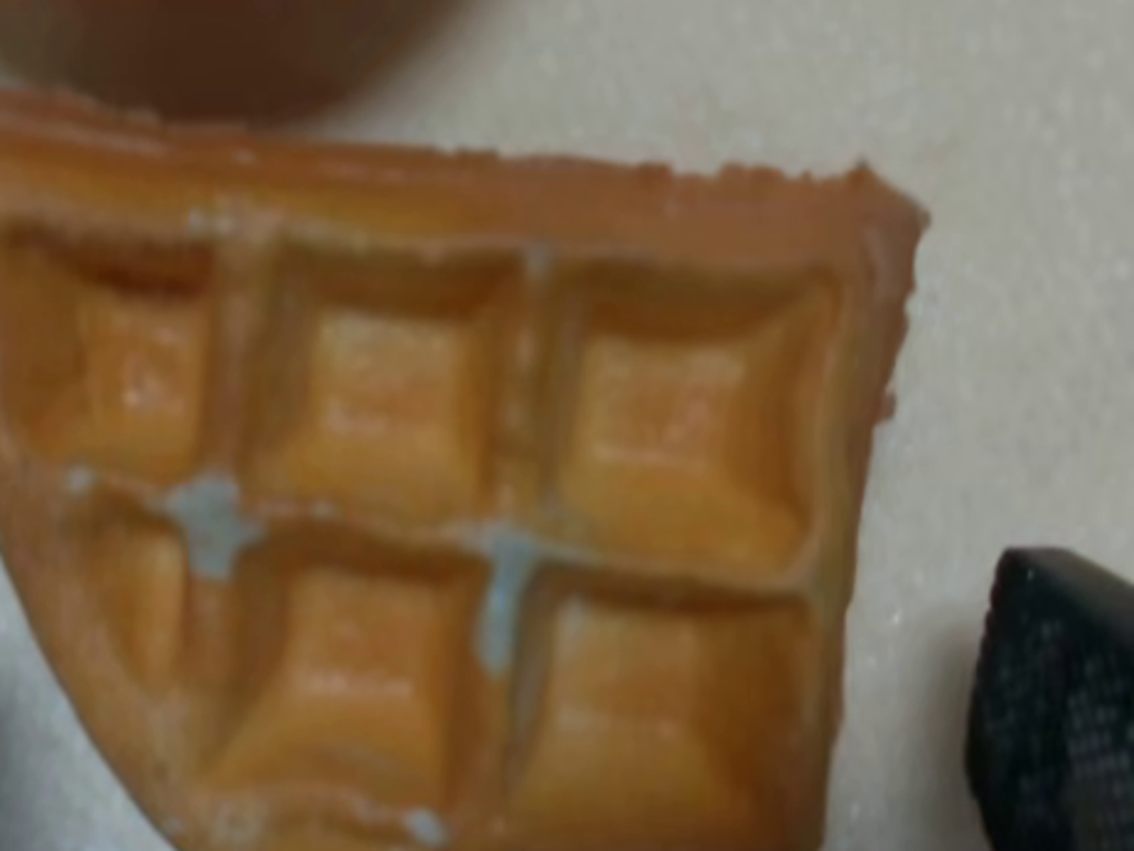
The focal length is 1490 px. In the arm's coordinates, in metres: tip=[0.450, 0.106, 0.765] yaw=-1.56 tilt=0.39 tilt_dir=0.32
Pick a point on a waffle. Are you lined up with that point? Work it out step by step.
Waffle: at (421, 483)
Where the gripper would land: (383, 662)
Offset right in the picture ≈ 0.003 m
Offset up in the picture ≈ 0.015 m
Picture right, in the arm's axes = (cos(yaw), sin(yaw)) = (cos(-1.56), sin(-1.56)) = (0.011, -1.000)
Picture up, in the arm's axes = (-sin(yaw), cos(yaw)) = (1.000, 0.011)
Move = offset right × picture right + offset up × picture up = 0.003 × (0.011, -1.000) + 0.015 × (1.000, 0.011) = (0.015, -0.003) m
New position = tip + move = (0.450, 0.106) + (0.015, -0.003) = (0.465, 0.103) m
Distance to move = √(0.015² + (-0.003)²) = 0.015 m
Lined up (within 0.02 m)? 0.015 < 0.02, so yes
